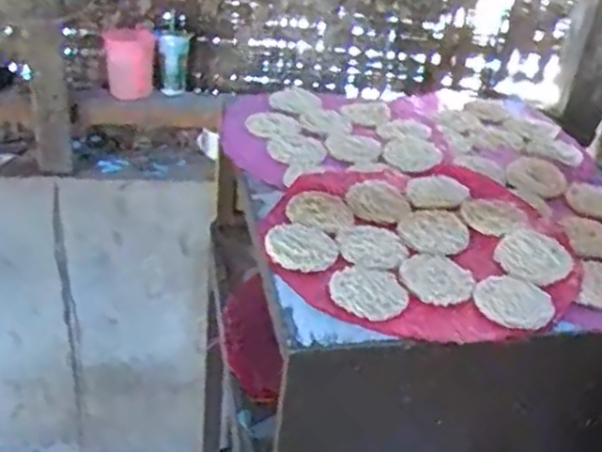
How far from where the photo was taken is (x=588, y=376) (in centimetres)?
77.6

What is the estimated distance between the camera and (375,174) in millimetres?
949

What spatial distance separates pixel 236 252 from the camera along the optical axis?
1.197 m

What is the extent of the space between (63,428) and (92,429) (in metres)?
0.065

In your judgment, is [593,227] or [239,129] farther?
[239,129]

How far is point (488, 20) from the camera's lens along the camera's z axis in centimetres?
137.8

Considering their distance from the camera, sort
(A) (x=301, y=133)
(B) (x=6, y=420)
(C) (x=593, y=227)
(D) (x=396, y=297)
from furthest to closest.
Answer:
(B) (x=6, y=420), (A) (x=301, y=133), (C) (x=593, y=227), (D) (x=396, y=297)

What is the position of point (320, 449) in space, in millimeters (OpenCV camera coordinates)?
(20, 233, 746)

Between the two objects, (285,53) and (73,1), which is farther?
(285,53)

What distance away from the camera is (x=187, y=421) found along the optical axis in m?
1.678

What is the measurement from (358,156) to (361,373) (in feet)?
1.208

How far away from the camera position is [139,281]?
4.686 ft

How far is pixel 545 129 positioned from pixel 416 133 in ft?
0.762

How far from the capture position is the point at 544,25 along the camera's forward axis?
4.627 feet

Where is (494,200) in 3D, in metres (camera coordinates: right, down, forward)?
(0.245, -0.032, 0.911)

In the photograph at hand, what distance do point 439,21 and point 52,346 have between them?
1063 millimetres

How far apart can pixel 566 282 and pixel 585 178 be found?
31.4 cm

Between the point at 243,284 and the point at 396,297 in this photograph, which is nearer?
the point at 396,297

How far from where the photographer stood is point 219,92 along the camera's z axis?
1337mm

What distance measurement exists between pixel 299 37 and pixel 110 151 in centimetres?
41.9

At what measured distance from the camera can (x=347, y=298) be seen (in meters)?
0.728

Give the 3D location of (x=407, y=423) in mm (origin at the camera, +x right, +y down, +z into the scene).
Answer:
(112, 207, 756)

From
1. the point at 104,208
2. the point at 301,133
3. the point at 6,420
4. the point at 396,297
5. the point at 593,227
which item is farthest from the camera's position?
the point at 6,420
